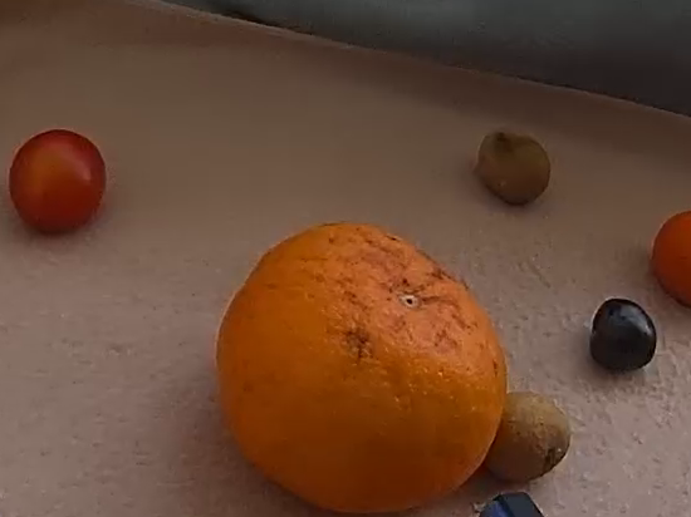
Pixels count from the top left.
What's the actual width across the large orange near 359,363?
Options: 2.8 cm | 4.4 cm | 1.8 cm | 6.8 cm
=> 6.8 cm
